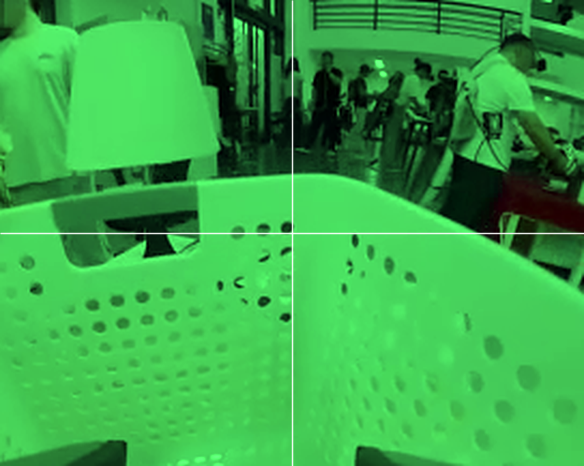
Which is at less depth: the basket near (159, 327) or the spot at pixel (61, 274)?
the spot at pixel (61, 274)
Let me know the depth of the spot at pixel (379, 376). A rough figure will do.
5 inches
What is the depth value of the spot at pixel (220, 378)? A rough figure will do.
8 inches
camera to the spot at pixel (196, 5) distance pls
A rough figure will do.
144 inches
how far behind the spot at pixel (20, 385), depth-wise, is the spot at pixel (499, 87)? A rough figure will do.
54 inches
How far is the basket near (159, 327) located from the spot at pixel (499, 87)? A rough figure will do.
75 inches
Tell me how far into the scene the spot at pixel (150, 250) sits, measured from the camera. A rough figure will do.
19 inches
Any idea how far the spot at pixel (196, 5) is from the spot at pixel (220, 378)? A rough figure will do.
185 inches
